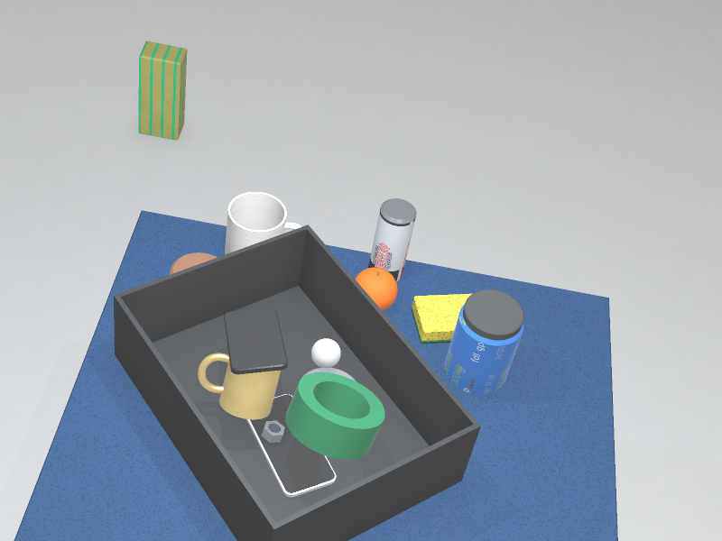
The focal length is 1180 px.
Prompt: Guess how far the mug at <242, 389> is from the lens.
Options: 1.50 meters | 2.73 meters
Response: 1.50 meters

Prompt: Report the point-to-point distance between the mug at <242, 389> and the phone at <254, 341>.
Options: 0.02 meters | 0.06 meters | 0.03 meters
Response: 0.06 meters

Prompt: Please tell me the depth of the phone at <254, 341> as seen from the camera.
Options: 0.87 meters | 1.51 meters | 0.50 meters
Response: 1.51 meters

